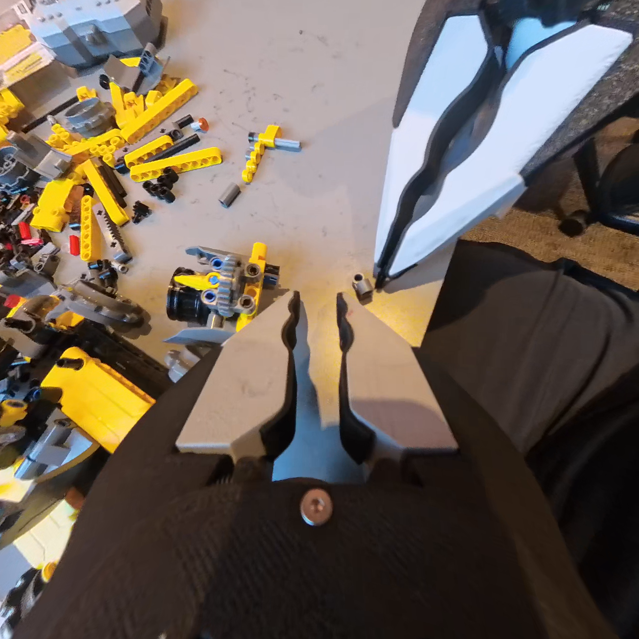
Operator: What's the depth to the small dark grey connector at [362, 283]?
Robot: About 15.3 centimeters.
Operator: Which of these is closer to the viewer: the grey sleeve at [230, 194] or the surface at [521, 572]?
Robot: I'd say the surface at [521, 572].
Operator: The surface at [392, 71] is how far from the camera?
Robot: The depth is 19.9 centimeters.
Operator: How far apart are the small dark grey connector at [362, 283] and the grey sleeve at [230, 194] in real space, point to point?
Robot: The distance is about 11.2 centimeters.
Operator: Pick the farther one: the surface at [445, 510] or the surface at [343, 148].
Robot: It's the surface at [343, 148].
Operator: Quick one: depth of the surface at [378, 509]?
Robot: Somewhere near 4.9 centimeters.
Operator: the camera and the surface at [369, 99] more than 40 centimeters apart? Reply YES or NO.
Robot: NO
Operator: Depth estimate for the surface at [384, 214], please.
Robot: I'd estimate 13.5 centimeters.
